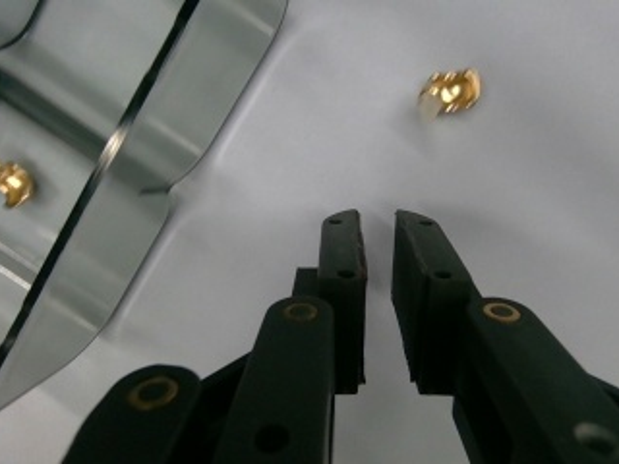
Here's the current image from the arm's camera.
Pixel (451, 430) has a depth from the camera of 12.3 centimetres.
The camera sees pixel (331, 254) at a depth of 8.1 centimetres.
Looking through the camera, pixel (380, 236) is about 11.8 centimetres away.
